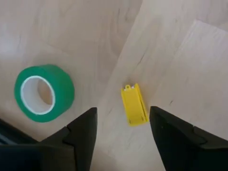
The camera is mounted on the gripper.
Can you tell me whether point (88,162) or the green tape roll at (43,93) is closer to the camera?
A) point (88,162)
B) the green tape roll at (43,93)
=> A
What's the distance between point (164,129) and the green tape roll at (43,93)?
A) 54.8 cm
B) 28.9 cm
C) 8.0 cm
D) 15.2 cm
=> D
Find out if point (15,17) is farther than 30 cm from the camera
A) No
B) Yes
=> A
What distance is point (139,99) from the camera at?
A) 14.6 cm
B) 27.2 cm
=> A
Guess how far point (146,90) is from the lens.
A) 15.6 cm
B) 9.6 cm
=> A
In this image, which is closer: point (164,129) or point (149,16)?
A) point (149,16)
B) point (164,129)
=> B
